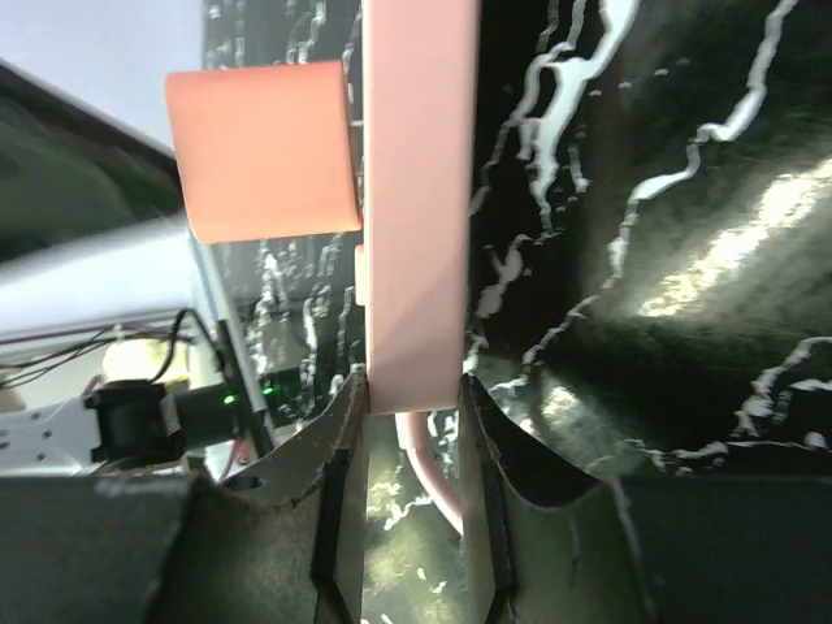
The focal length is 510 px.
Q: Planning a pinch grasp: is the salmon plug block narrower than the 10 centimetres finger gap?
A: Yes.
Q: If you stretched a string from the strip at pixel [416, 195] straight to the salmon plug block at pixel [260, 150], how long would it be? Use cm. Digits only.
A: 4.0
